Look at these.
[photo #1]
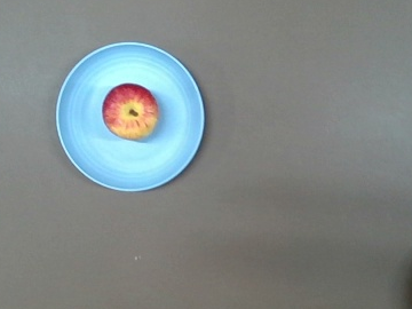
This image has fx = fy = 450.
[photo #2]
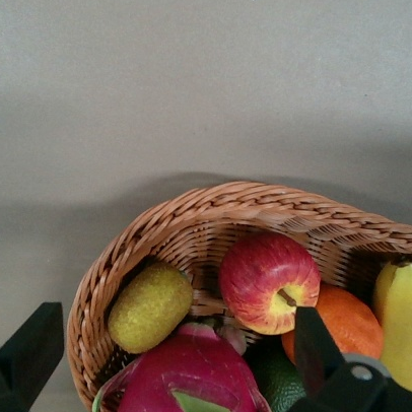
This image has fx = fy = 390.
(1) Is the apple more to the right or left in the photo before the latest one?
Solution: Left.
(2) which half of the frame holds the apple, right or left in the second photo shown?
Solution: Right.
